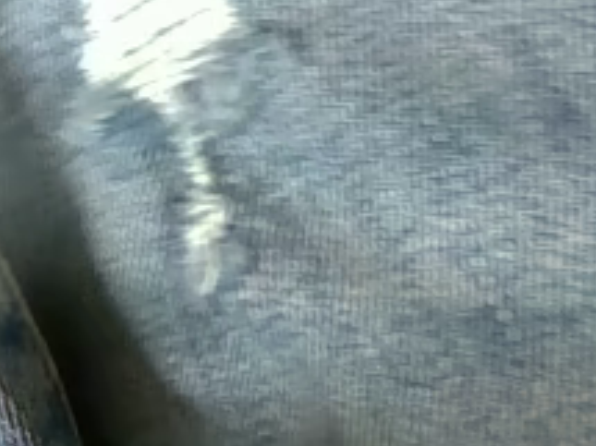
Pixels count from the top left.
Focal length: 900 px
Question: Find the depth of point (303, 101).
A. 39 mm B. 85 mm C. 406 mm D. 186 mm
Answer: B. 85 mm

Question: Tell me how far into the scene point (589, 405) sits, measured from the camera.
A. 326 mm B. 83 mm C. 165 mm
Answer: B. 83 mm

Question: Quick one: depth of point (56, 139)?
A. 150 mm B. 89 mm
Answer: B. 89 mm

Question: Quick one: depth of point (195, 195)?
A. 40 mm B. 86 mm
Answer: B. 86 mm

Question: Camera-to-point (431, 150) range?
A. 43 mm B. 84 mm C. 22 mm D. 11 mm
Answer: B. 84 mm

